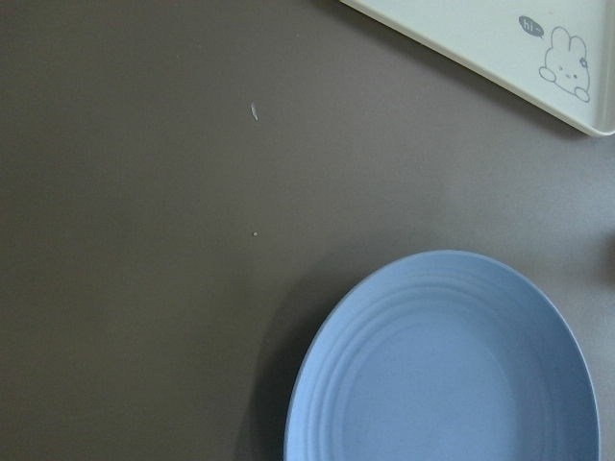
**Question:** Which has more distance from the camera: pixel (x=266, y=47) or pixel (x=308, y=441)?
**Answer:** My answer is pixel (x=266, y=47).

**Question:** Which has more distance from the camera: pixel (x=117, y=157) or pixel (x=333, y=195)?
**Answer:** My answer is pixel (x=333, y=195).

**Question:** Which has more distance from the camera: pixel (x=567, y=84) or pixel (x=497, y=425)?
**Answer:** My answer is pixel (x=567, y=84).

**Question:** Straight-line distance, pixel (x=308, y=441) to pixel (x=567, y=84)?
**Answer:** That's roughly 0.364 m.

